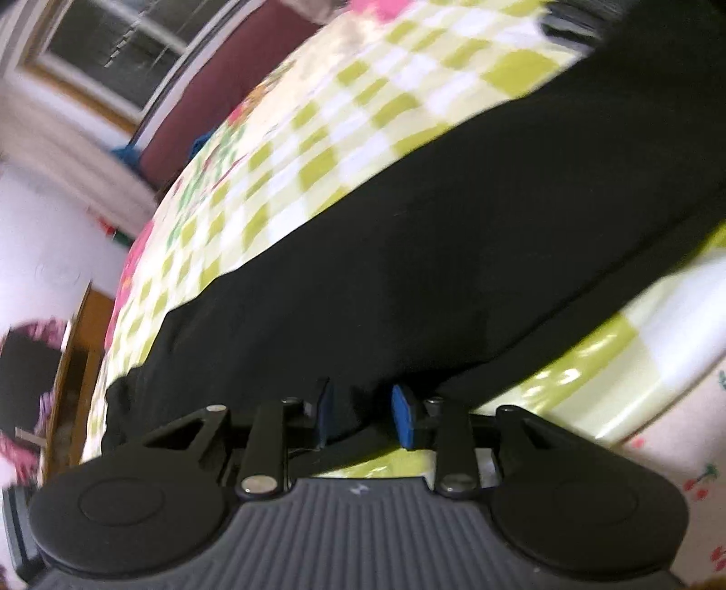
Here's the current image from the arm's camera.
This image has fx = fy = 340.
the black pants at (431, 236) depth value = 6.7 inches
farther item, the point at (97, 416) vs the point at (213, 428) = the point at (97, 416)
closer one (the point at (526, 82), the point at (559, 109)) = the point at (559, 109)
depth separation the point at (603, 184) to the point at (376, 465) = 1.6 inches
the point at (158, 375) depth (from camera) = 12.9 inches
the black pants at (431, 236) distance from the point at (526, 82) = 6.5 inches
the point at (213, 428)–the point at (559, 109) distance = 8.4 inches
